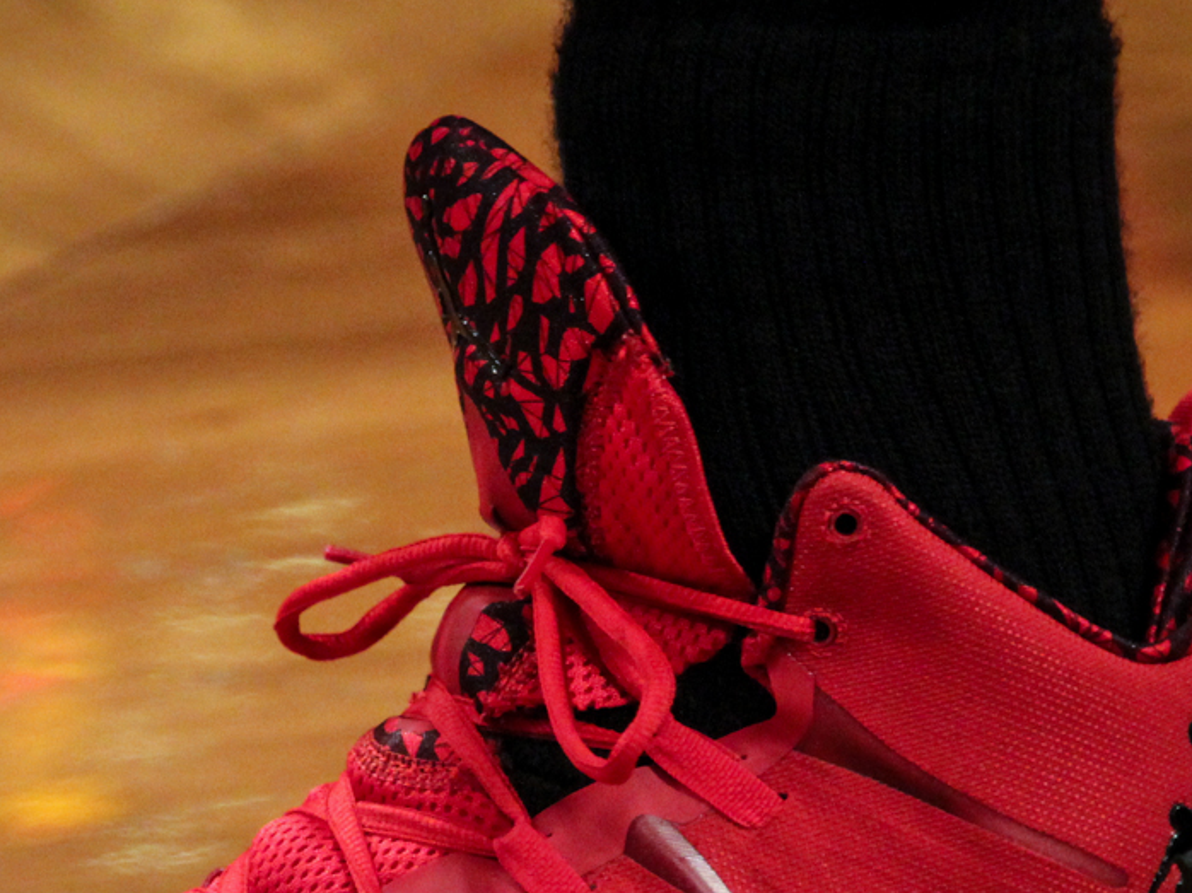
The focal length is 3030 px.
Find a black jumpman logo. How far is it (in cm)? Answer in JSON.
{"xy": [1187, 887], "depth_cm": 58.6}
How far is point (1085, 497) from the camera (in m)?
0.58
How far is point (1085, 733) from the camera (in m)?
0.57
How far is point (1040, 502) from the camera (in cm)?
58.2
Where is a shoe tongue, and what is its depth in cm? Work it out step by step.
Position in the image: (559, 366)
Edges: (429, 125), (687, 584)
Size in the image = sqrt((687 - 429)^2 + (584 - 125)^2) = 527 px
Physical size: about 9.9 cm
Depth = focal length * physical size / size in the image = 3030 * 9.9 / 527 = 56.9 cm
